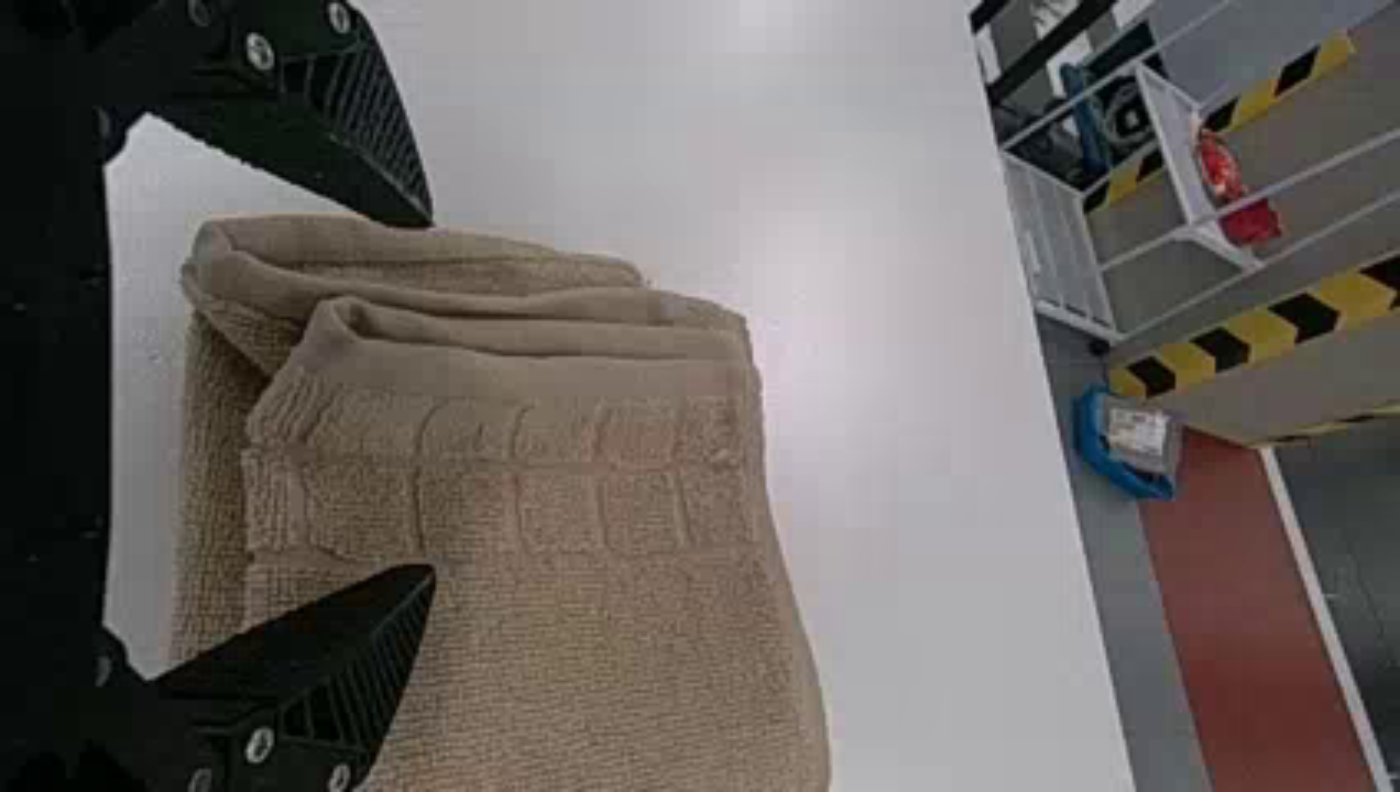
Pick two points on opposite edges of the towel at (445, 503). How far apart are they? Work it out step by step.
Actual size ≈ 19.8 cm
Endpoints: (186, 503), (767, 503)
Apparent size = 767 − 186 = 581 px
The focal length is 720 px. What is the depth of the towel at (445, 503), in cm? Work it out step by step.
Distance from the camera = focal length × actual size ÷ apparent size = 720 × 19.8 ÷ 581 = 24.5 cm
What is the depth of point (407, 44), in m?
0.314
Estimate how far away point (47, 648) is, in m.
0.089
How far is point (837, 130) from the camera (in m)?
0.459
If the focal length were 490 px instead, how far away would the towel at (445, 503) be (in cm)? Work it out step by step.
Distance from the camera = focal length × actual size ÷ apparent size = 490 × 19.8 ÷ 581 = 16.7 cm
